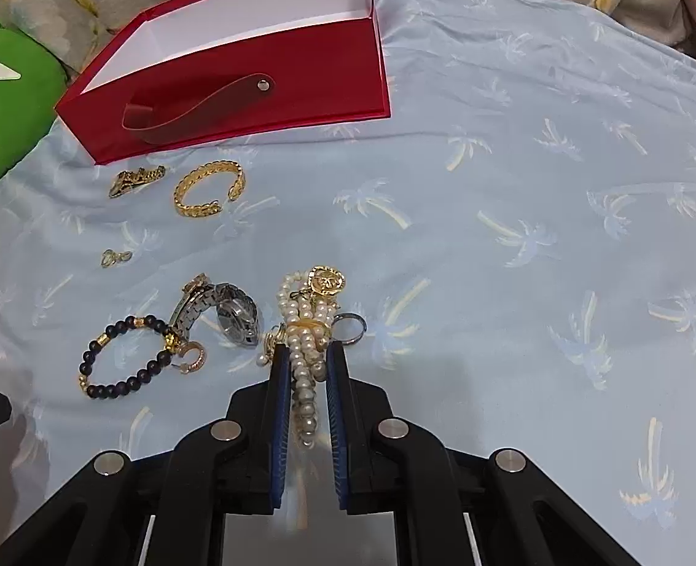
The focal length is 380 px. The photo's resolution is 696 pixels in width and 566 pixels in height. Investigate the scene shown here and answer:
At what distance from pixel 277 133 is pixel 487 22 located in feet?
0.980

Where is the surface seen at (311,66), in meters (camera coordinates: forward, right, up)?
(0.261, -0.025, 0.168)

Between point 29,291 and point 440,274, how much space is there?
0.330 meters

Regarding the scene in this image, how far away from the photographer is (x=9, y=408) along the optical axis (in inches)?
5.97

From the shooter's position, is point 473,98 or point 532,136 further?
point 473,98

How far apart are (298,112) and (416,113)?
10.2 centimetres

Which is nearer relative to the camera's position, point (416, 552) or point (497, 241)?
point (416, 552)

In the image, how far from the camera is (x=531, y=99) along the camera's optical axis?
0.302 metres

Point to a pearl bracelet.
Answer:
[308, 336]

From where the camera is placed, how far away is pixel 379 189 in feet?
0.834

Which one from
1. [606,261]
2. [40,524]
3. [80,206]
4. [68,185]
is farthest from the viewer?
[68,185]

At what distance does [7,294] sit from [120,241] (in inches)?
5.64

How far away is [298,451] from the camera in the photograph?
0.162 metres

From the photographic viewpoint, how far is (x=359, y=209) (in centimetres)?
24.5

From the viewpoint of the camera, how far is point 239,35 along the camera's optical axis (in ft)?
1.426

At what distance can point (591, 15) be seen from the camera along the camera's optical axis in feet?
1.167

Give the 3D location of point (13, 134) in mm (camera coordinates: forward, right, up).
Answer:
(397, -532, 234)

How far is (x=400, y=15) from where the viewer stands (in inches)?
14.94

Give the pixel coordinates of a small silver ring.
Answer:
(349,327)
